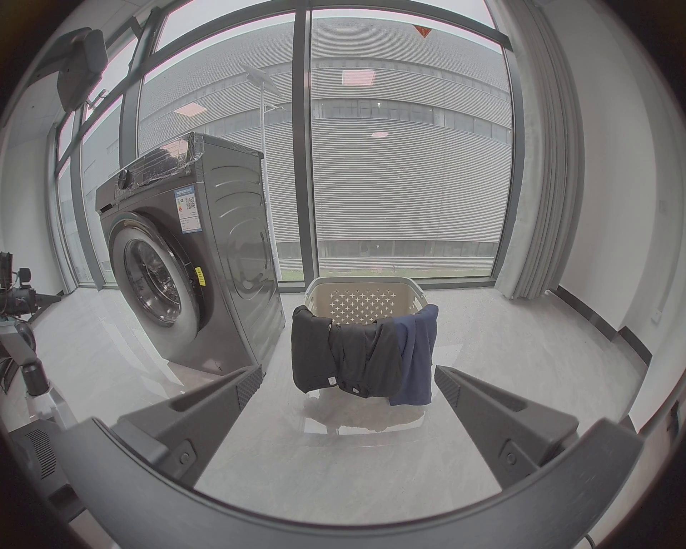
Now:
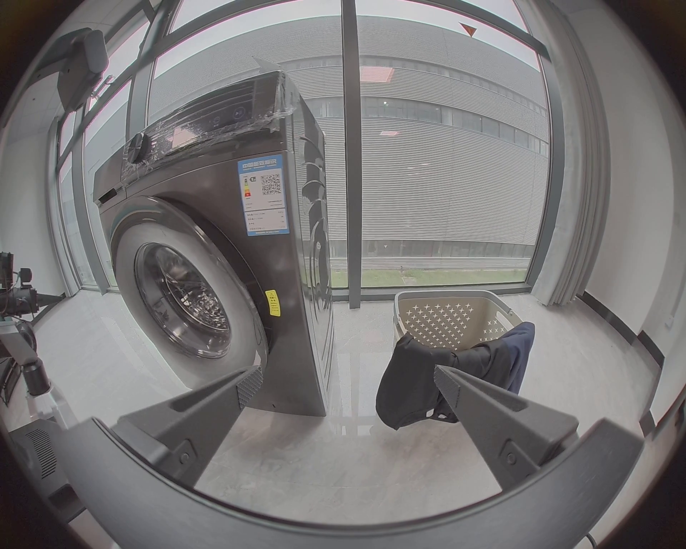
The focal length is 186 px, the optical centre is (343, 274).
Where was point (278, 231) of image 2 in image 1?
[196, 229]
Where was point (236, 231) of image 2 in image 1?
[178, 230]
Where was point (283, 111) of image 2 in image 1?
[192, 159]
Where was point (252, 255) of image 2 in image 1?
[186, 245]
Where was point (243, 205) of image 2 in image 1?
[179, 215]
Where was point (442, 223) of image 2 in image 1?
[392, 220]
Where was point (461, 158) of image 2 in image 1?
[410, 157]
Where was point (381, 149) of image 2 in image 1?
[331, 154]
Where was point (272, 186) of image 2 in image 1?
[190, 203]
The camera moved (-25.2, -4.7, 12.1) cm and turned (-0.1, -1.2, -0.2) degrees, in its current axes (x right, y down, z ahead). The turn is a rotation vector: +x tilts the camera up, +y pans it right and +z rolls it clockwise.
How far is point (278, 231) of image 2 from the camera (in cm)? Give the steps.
Match in image 1: (196, 229)
Lens distortion: too large to triangulate
Estimated depth: about 25.6 cm
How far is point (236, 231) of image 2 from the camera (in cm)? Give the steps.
Match in image 1: (178, 230)
Lens distortion: too large to triangulate
Estimated depth: about 25.7 cm
